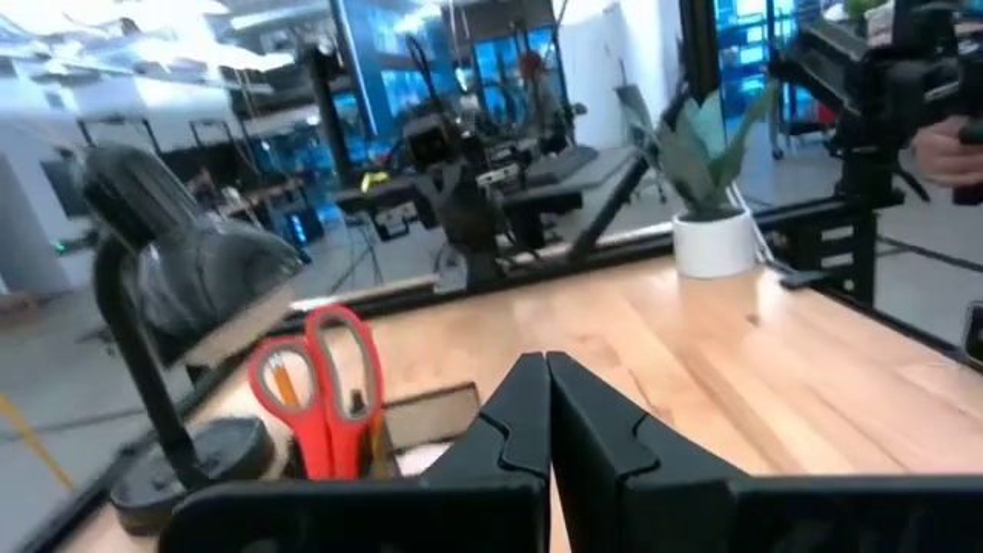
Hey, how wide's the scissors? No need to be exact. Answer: 56 mm.
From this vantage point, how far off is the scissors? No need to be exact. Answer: 264 mm.
